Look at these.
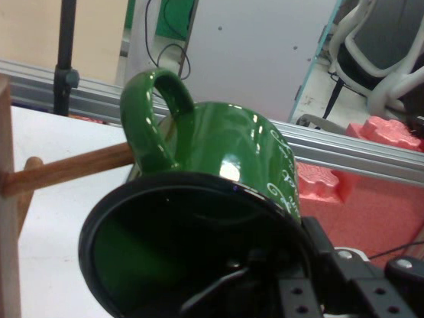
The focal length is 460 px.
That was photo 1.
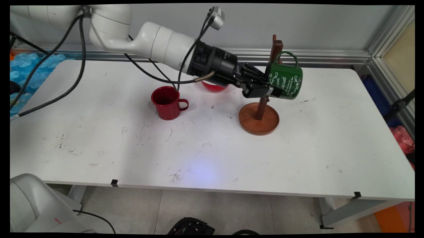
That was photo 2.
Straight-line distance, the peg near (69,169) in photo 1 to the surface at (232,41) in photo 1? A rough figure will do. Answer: 94cm
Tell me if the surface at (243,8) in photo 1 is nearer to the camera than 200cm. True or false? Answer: True
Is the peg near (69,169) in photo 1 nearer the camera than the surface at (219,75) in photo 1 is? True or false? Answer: True
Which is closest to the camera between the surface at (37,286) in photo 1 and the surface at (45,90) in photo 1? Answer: The surface at (37,286) in photo 1
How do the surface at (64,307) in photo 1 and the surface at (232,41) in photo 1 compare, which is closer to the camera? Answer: The surface at (64,307) in photo 1
